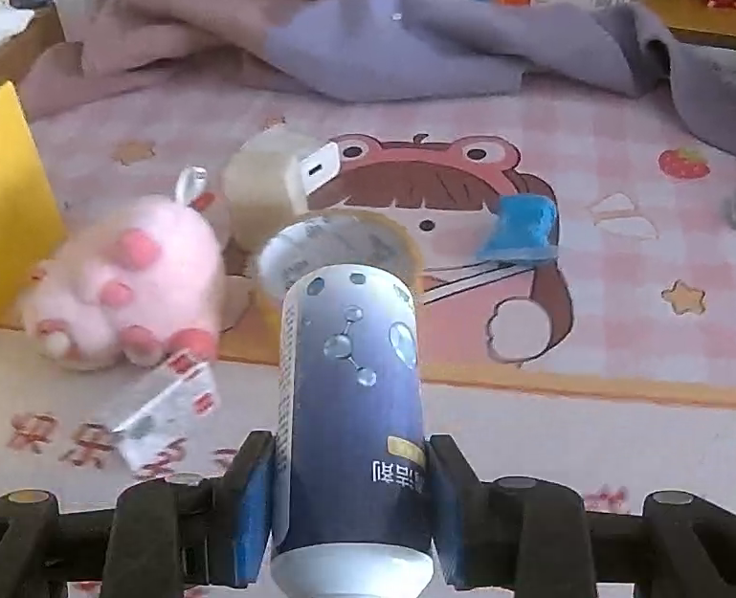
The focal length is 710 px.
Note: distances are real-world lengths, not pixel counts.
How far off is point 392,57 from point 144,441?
1.127 ft

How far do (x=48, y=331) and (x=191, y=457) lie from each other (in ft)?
0.322

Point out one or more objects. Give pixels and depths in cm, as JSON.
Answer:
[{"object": "blue-and-white plastic tube", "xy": [352, 410], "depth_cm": 12.9}]

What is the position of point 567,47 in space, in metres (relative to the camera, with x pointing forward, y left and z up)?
(0.509, -0.153, 0.192)

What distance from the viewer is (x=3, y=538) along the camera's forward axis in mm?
77

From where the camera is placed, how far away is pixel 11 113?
378 mm

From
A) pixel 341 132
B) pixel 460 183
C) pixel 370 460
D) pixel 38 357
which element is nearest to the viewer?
pixel 370 460

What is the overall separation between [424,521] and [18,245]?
1.209ft

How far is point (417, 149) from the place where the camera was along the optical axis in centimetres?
48.6

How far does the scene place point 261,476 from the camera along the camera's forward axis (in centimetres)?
11.5

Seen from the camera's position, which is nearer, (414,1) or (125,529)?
(125,529)

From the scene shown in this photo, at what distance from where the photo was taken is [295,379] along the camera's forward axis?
0.139 meters

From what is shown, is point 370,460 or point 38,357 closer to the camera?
point 370,460

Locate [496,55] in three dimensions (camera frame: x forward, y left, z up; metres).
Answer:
(0.527, -0.100, 0.188)

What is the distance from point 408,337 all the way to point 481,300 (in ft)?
0.754

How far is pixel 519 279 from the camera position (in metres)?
0.381

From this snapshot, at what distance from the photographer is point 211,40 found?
568 mm

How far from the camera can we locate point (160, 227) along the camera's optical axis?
1.042ft
